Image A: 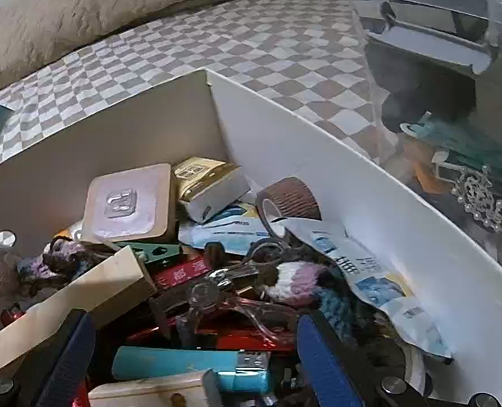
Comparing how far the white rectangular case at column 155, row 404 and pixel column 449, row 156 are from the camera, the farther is pixel column 449, row 156.
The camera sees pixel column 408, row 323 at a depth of 123 millimetres.
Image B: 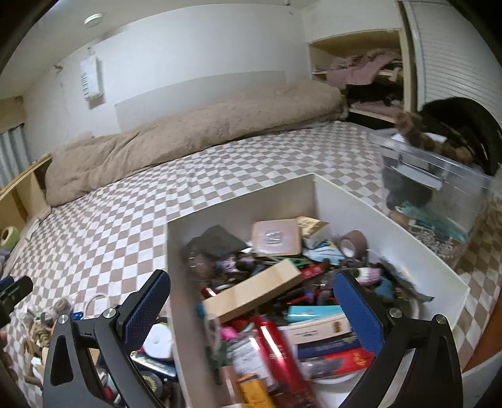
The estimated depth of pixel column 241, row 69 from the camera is 992 millimetres.
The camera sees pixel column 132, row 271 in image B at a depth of 339 millimetres.
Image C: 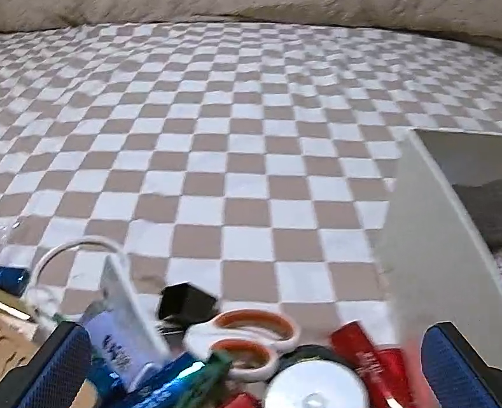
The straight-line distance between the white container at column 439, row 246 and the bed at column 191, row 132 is 325 millimetres.
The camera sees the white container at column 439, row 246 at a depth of 181 millimetres.
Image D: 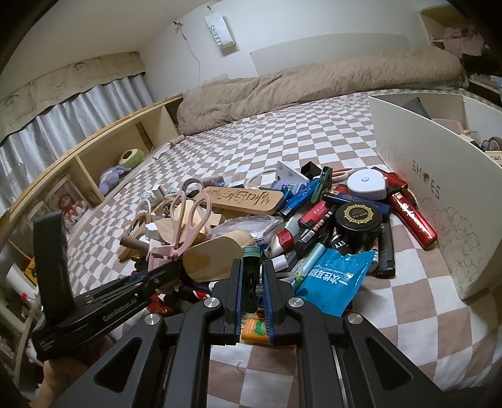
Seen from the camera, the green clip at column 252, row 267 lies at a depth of 117 millimetres.
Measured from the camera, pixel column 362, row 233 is 154 millimetres away.
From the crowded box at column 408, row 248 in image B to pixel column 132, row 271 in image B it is 473 millimetres.
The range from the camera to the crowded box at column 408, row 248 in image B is 171 millimetres.
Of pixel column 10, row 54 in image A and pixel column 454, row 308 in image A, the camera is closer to pixel column 454, row 308 in image A.
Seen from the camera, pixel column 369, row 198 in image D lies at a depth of 198 millimetres.
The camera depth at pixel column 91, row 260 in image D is 348 millimetres.
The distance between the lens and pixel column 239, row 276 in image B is 247 millimetres.
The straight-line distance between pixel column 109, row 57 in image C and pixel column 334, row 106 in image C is 415 millimetres.
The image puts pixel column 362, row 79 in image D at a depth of 660 millimetres.
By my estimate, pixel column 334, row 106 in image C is 507 millimetres from the camera.
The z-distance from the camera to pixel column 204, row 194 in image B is 549 millimetres.
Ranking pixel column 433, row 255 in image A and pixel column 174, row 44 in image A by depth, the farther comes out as pixel column 174, row 44 in image A.
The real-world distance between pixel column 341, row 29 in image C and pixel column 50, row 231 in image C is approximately 747 millimetres.
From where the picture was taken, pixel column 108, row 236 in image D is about 416 millimetres away.
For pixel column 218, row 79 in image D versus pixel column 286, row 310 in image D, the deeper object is pixel column 218, row 79 in image D.
